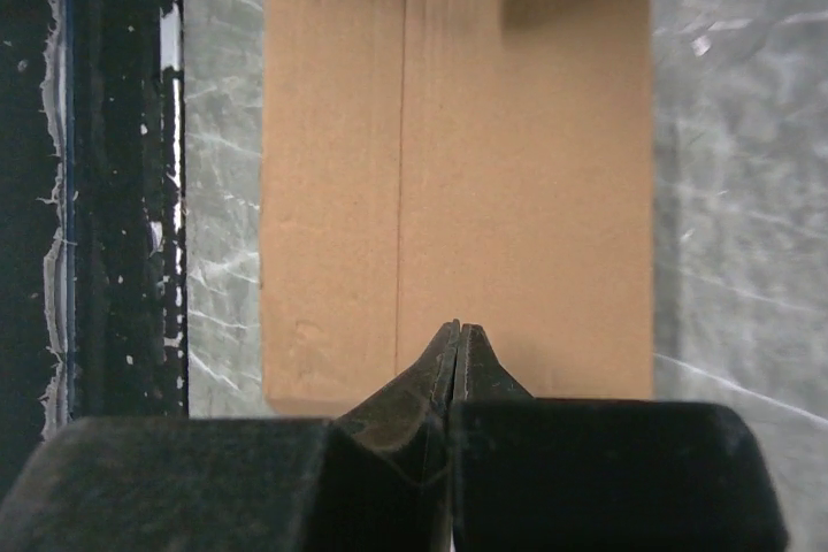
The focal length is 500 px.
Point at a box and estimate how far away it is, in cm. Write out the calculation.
Location: (458, 173)
Edges: (261, 207), (651, 207)
Size in pixels = 651 − 261 = 390 px
Actual size ≈ 13.9 cm
Depth = focal length × actual size / size in pixels = 500 × 13.9 / 390 = 17.8 cm
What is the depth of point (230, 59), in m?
0.252
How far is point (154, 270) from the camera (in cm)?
25.1
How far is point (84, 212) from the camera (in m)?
0.256
